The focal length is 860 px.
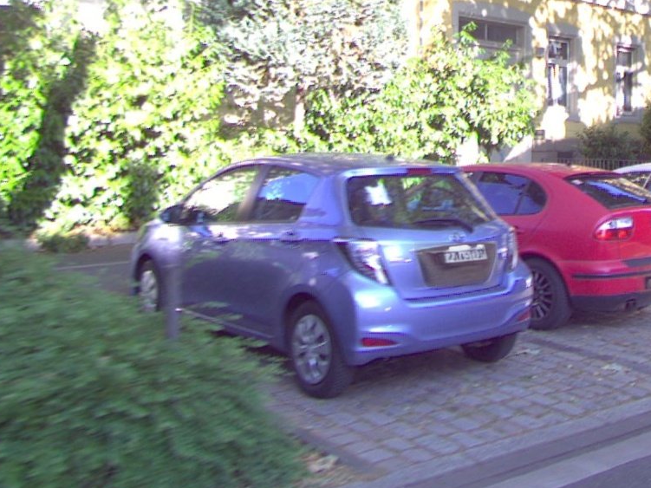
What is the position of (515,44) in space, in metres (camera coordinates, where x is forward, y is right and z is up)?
(21.16, 4.80, 4.84)

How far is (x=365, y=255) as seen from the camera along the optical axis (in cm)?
532

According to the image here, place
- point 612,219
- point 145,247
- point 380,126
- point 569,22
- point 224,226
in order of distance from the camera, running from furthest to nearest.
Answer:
point 569,22, point 380,126, point 145,247, point 612,219, point 224,226

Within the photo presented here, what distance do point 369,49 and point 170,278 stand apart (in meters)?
7.54

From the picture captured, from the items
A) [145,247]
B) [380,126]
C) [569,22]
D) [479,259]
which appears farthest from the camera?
[569,22]

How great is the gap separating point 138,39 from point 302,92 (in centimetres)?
309

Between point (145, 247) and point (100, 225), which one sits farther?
point (100, 225)

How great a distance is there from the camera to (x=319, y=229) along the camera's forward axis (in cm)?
554

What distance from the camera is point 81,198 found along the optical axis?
12.3 m

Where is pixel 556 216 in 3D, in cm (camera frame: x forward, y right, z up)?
(729, 200, 21)

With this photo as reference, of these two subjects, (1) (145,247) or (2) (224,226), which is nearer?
(2) (224,226)

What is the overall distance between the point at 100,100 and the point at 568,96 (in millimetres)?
15073

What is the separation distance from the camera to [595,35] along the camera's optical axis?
77.3ft

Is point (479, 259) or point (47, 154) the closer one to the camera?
point (479, 259)

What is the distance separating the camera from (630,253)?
23.5 feet

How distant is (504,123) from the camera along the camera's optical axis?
16.2m

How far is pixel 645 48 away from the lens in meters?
25.0

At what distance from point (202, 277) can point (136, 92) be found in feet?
20.9

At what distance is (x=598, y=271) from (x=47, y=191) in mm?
7665

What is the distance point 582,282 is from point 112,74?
7.87 m

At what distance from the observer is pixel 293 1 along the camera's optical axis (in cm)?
1351

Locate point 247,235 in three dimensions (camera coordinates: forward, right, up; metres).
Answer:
(6.26, -0.53, 0.07)

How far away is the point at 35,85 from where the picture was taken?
460 inches
